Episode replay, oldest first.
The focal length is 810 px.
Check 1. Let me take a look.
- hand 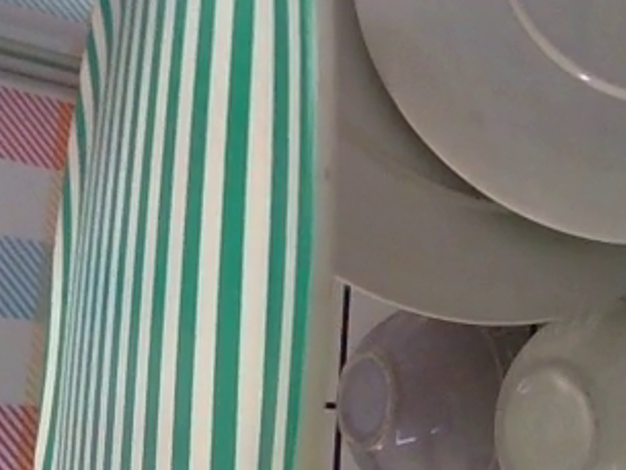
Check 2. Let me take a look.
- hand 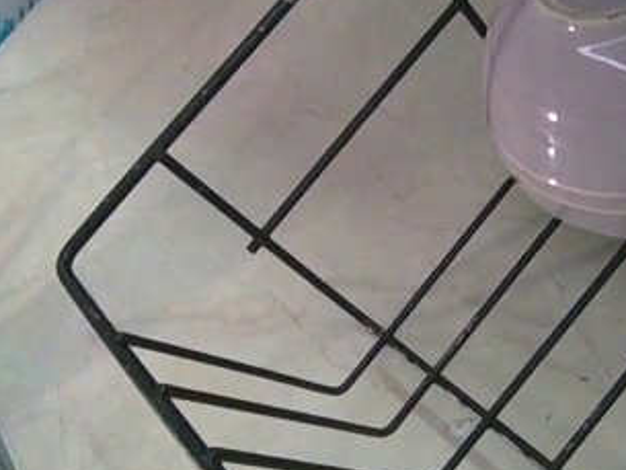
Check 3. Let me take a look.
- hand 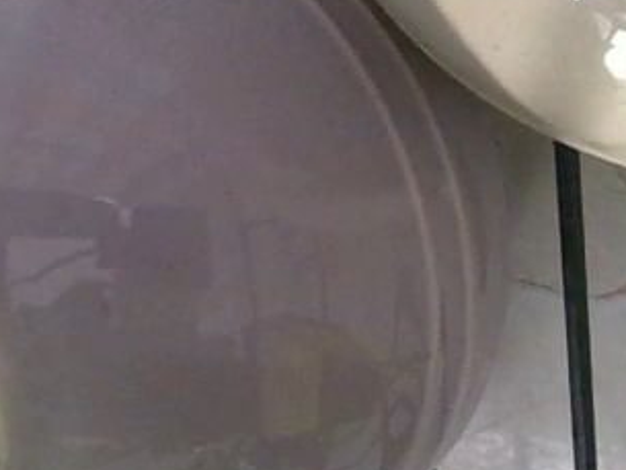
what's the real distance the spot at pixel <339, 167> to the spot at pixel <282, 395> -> 0.027 meters
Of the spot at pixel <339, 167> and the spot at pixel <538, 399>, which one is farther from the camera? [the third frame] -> the spot at pixel <538, 399>
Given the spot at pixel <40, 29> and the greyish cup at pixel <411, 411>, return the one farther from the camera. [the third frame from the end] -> the spot at pixel <40, 29>
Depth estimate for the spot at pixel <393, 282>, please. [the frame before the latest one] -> 0.327 meters
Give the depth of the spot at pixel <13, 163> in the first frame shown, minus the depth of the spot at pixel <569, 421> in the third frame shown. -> 0.713 meters
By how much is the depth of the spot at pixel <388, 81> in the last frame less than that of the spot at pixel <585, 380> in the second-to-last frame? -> 0.167 meters
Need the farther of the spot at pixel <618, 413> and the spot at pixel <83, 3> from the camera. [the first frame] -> the spot at pixel <83, 3>
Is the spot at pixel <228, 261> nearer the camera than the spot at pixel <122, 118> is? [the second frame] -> yes
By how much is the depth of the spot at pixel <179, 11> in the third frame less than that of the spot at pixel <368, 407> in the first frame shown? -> 0.304 meters
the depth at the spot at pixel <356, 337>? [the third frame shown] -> 0.096 meters
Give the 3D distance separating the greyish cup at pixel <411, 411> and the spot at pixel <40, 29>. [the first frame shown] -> 0.661 meters
